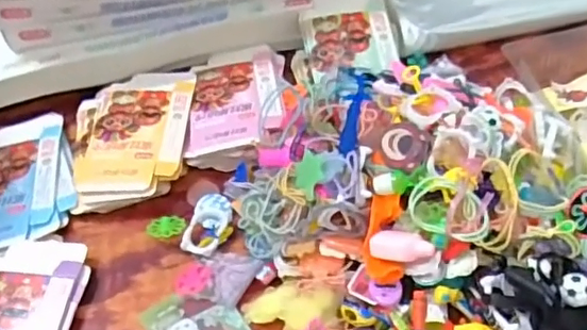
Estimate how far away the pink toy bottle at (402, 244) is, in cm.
42.9
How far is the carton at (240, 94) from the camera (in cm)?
56.6
